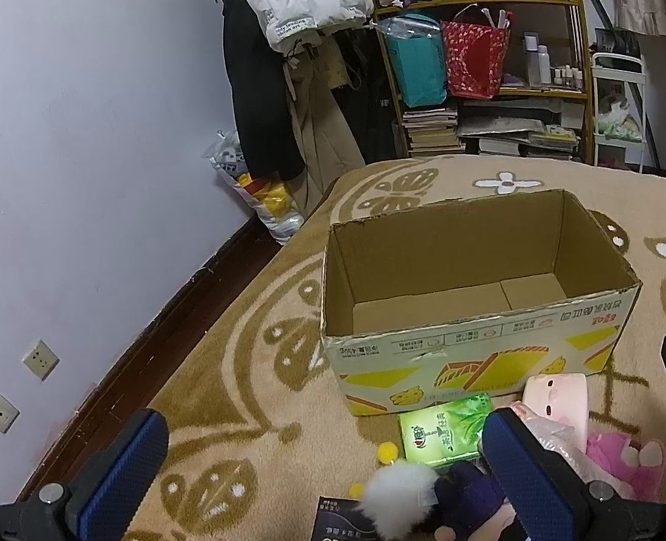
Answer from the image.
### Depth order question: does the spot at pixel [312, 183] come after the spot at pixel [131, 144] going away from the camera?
yes

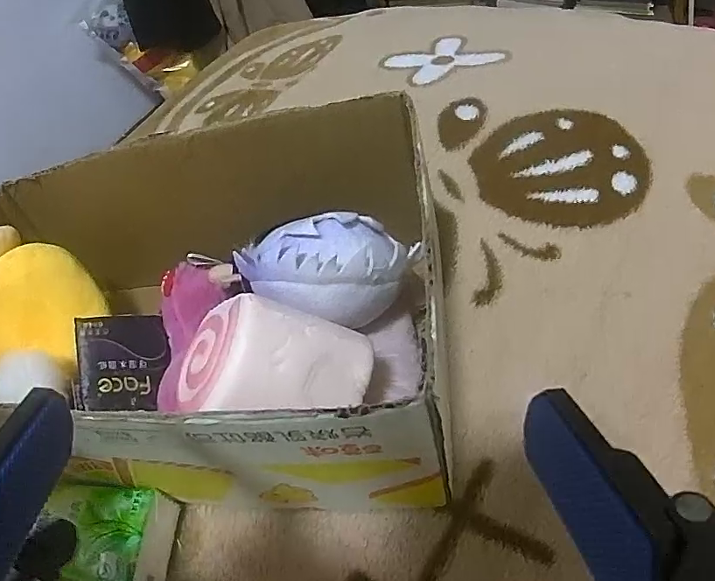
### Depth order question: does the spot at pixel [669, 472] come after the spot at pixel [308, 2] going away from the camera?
no

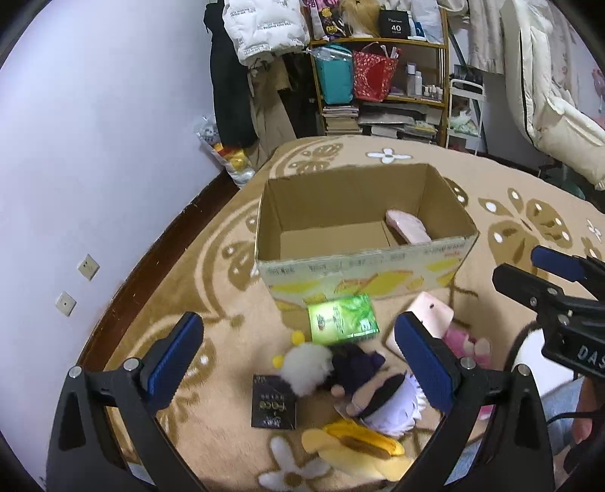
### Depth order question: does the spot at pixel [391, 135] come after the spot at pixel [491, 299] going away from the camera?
yes

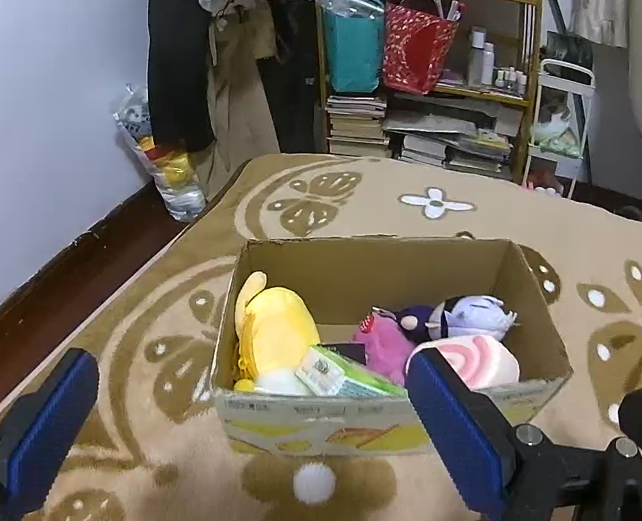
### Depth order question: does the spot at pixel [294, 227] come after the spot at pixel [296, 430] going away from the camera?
yes

